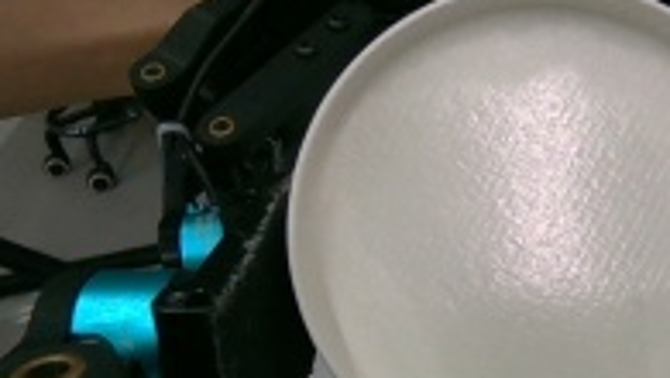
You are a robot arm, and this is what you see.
How far is it from point (465, 87) over to point (462, 256)?
A: 40 mm
B: 21 mm
C: 79 mm
Answer: B: 21 mm
Give me the depth of point (389, 365).
A: 44 mm
B: 83 mm
Answer: B: 83 mm
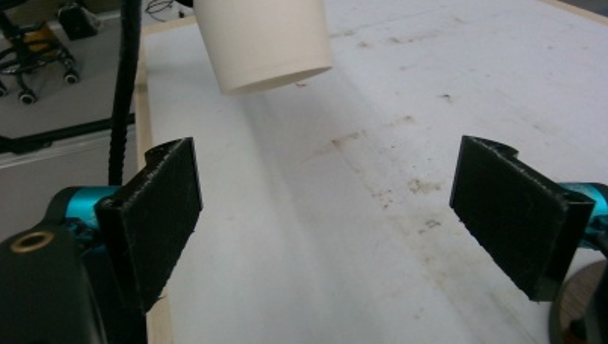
How far is it from point (294, 252) over to point (548, 127)?
A: 424 mm
B: 797 mm
C: 120 mm
D: 226 mm
Answer: D: 226 mm
Give me the depth of point (548, 127).
A: 261 mm
B: 455 mm
C: 792 mm
Answer: A: 261 mm
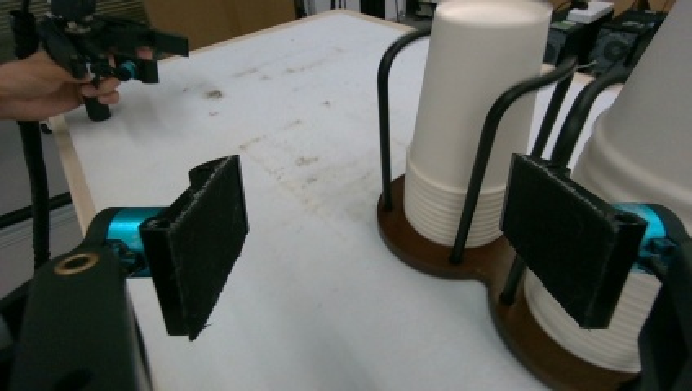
How far is it from point (555, 276) over to point (480, 284)?
A: 238 mm
B: 92 mm
C: 383 mm
D: 148 mm
Answer: D: 148 mm
Give me the depth of point (555, 276).
A: 40 mm
B: 185 mm
C: 86 mm
Answer: C: 86 mm
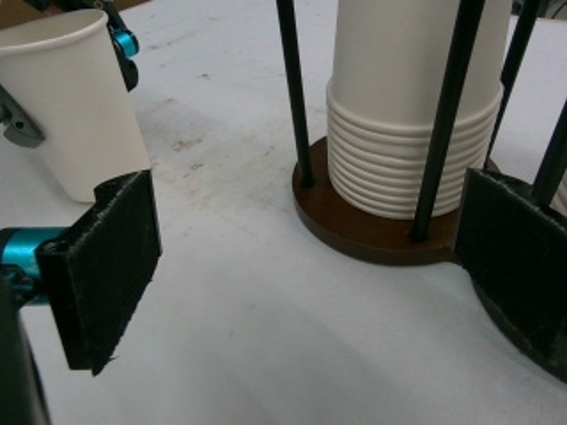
How far is it from point (91, 153) over to point (137, 374)?
A: 245 mm
B: 123 mm
C: 488 mm
D: 62 mm
Answer: B: 123 mm
Give me the depth of point (137, 374).
A: 292 mm
B: 571 mm
C: 150 mm
Answer: C: 150 mm
